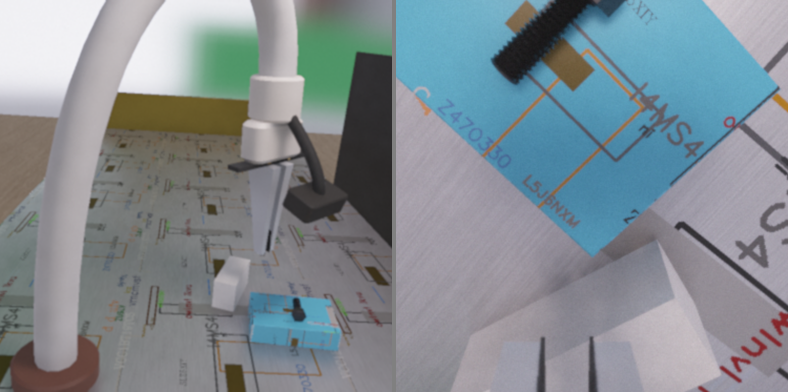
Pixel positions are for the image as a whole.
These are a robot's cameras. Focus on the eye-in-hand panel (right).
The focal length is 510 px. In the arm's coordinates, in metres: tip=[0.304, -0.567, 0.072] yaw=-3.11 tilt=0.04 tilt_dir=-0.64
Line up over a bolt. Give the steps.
Bolt: at (548, 27)
Going straight down, the gripper lands at: (574, 231)
Gap right in the picture ≈ -0.006 m
Gap up in the picture ≈ 0.059 m
Picture right, in the arm's axes = (cos(yaw), sin(yaw)) = (cos(-3.11), sin(-3.11)) = (-1.000, -0.032)
Picture up, in the arm's axes = (-sin(yaw), cos(yaw)) = (0.032, -1.000)
Move = gap right × picture right + gap up × picture up = -0.006 × (-1.000, -0.032) + 0.059 × (0.032, -1.000) = (0.008, -0.059) m
New position = tip + move = (0.304, -0.567) + (0.008, -0.059) = (0.312, -0.626) m
Distance to move = √(0.008² + (-0.059)²) = 0.060 m
Already lined up (within 0.02 m)? 0.060 ≥ 0.02, so no
